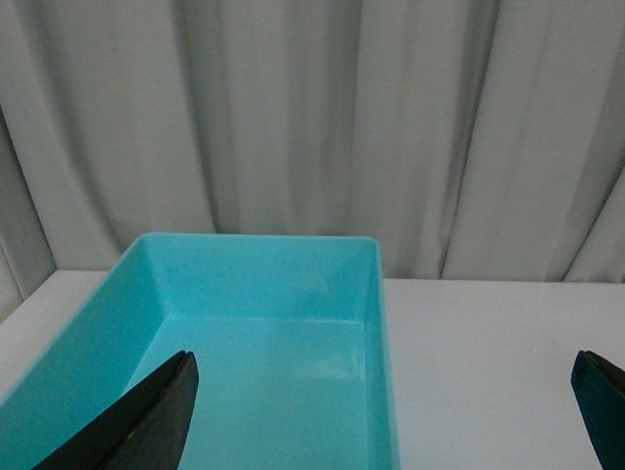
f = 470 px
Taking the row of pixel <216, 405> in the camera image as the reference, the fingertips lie above it.
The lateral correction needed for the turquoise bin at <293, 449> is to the left.
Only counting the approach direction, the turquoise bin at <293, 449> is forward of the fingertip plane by 16.5 centimeters.
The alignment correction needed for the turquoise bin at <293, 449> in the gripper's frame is 4.2 centimeters left and 24.6 centimeters down.
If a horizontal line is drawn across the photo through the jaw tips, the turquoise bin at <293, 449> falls below it.
